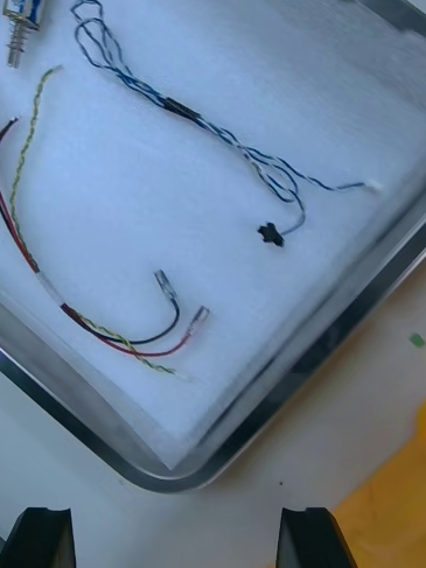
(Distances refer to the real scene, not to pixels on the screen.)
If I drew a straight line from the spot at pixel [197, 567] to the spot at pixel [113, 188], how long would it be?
Close to 0.238 meters.
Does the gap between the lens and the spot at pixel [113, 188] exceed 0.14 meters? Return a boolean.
True
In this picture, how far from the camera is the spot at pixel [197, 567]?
It's 0.284 meters away.
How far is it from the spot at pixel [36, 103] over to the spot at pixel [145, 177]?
Somewhere around 0.077 meters.
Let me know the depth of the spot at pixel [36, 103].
That's 0.254 meters.
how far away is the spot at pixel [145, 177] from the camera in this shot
0.249 meters.
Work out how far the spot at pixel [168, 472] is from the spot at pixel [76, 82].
About 0.219 meters apart.
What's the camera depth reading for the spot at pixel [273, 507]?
It's roughly 0.269 meters from the lens.
